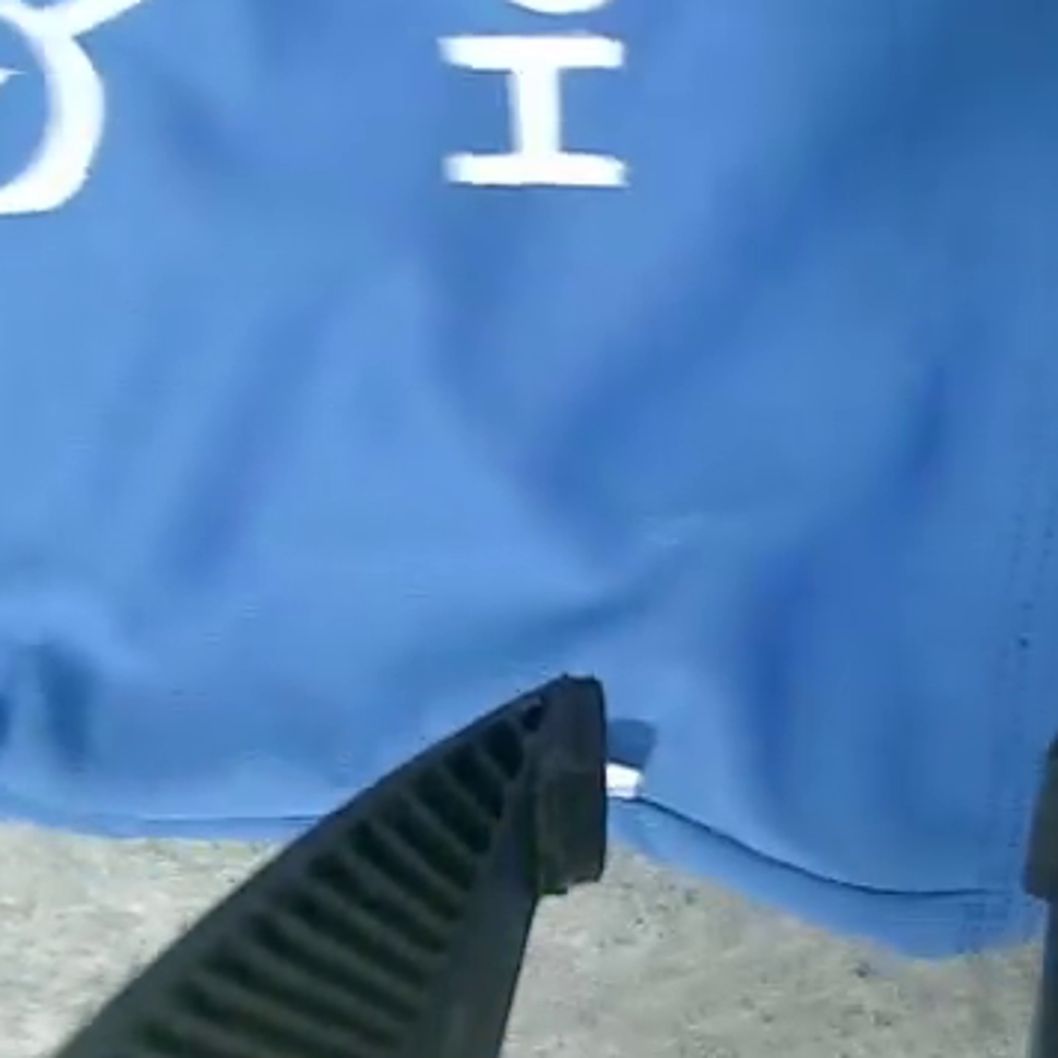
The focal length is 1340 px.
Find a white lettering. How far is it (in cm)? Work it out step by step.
Position in the image: (533, 63)
Endpoints: (534, 37), (534, 185)
Span in pixels = 185 - 37 = 148 px
True span: about 1.8 cm
Distance from the camera = focal length * true span / span in pixels = 1340 * 1.8 / 148 = 16.3 cm
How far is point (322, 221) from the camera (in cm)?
17.3
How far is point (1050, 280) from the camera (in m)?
0.17
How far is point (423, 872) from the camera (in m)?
0.10
